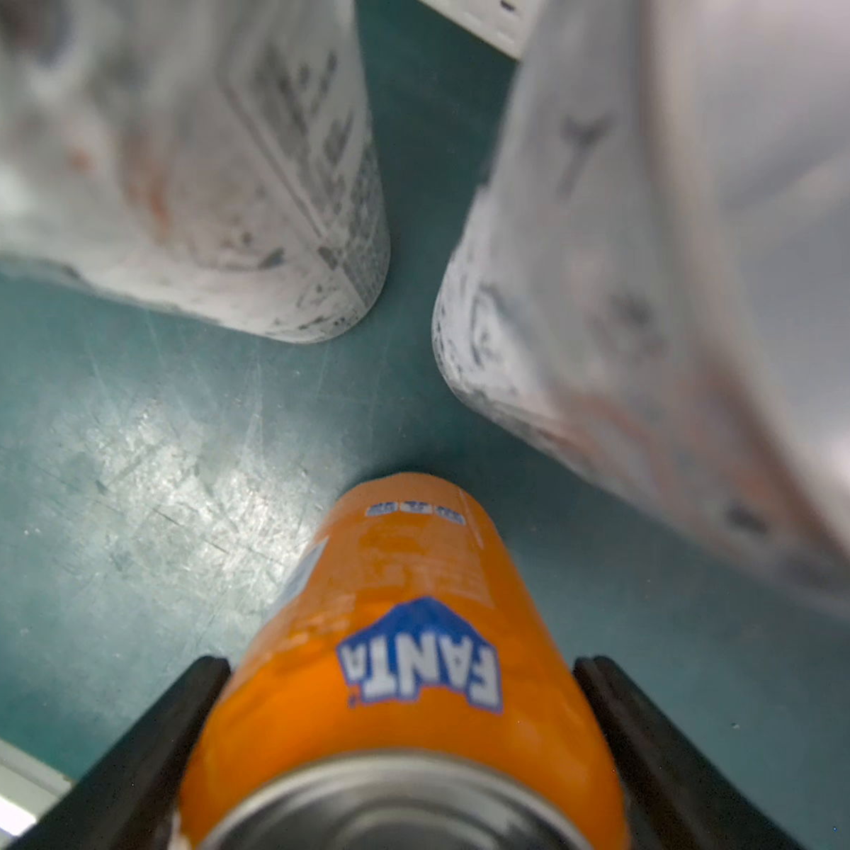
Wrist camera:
Distance from the fingertips to the orange aluminium Fanta can near <399, 724>: 4.3cm.
